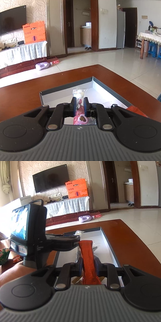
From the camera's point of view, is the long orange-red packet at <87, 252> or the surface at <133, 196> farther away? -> the surface at <133, 196>
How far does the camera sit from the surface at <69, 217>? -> 201.1 centimeters
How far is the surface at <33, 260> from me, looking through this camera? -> 14.6 centimeters
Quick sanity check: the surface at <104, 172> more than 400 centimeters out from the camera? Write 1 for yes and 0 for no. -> 0
